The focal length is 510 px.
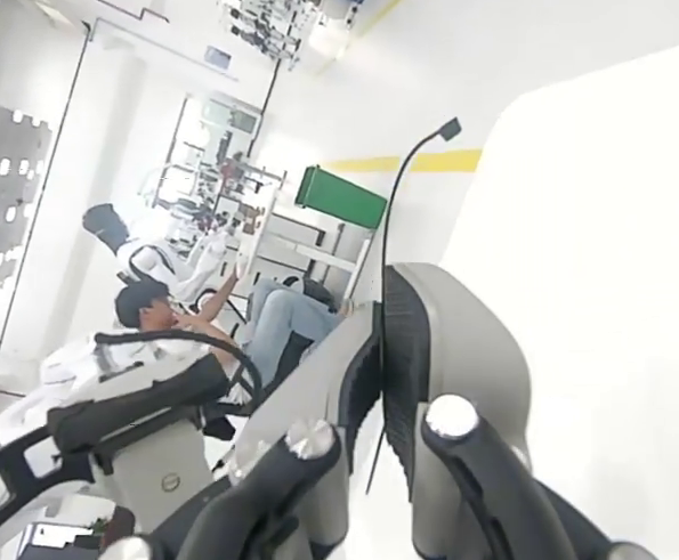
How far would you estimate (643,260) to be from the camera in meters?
0.338

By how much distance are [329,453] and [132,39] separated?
24.330ft

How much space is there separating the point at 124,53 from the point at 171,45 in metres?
0.554

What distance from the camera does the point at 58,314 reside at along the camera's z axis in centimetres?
680.7

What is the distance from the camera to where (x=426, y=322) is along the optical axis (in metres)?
0.103

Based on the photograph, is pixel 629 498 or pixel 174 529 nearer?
pixel 174 529

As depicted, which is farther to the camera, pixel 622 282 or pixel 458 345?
pixel 622 282

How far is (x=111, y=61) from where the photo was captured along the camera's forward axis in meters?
6.456

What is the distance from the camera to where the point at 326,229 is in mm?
4008

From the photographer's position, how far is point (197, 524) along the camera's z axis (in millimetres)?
76

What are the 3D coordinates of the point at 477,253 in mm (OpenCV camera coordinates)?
(154, -27, 549)

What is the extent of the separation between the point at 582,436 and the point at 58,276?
7440mm

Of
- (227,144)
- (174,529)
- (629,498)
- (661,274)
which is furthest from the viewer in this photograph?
(227,144)

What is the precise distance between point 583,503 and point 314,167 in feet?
8.768

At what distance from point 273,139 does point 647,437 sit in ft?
21.539

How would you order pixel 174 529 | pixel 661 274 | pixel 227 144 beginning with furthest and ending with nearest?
1. pixel 227 144
2. pixel 661 274
3. pixel 174 529

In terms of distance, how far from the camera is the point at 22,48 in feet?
20.446

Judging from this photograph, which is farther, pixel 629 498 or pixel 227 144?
pixel 227 144

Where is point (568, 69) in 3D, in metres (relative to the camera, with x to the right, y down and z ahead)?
(0.797, -0.722, 1.709)

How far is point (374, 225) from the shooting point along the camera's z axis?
304.0 cm

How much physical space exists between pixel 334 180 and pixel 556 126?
245.3 cm

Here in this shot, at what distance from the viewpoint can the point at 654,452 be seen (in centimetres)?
28.4

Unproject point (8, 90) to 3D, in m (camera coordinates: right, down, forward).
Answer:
(-3.788, -2.173, 6.310)
